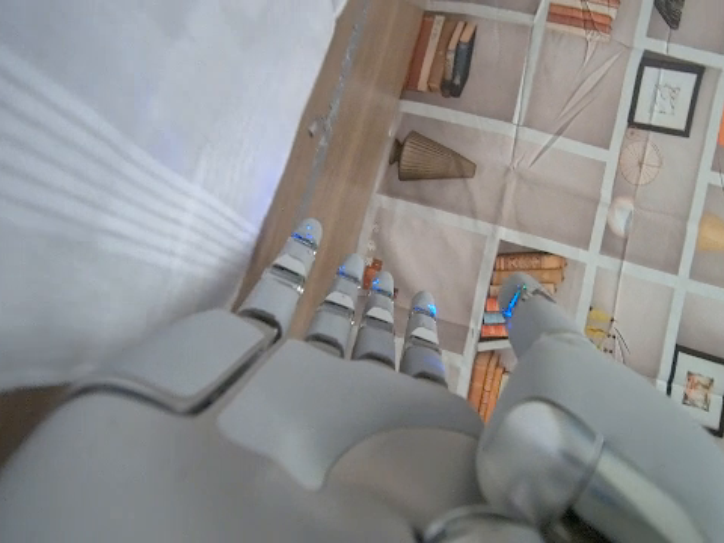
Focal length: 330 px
Pixel <113, 80> is at a depth of 99 mm.
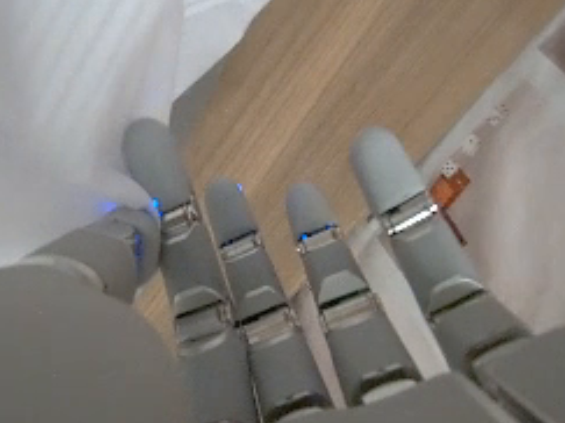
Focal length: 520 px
Pixel <415, 52> is at a depth of 383 mm.
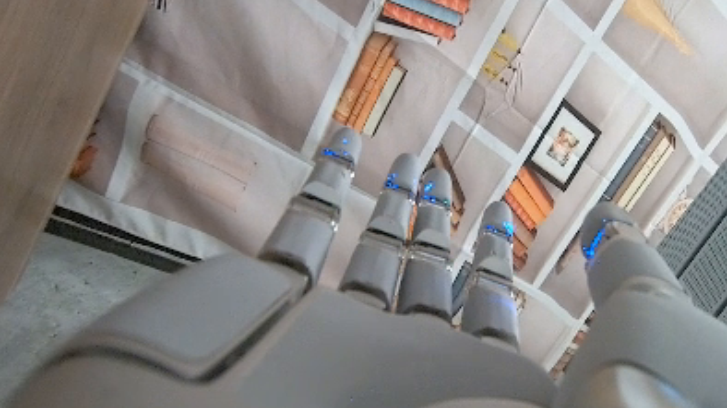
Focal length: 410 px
Pixel <122, 63> is at a depth of 583 mm.
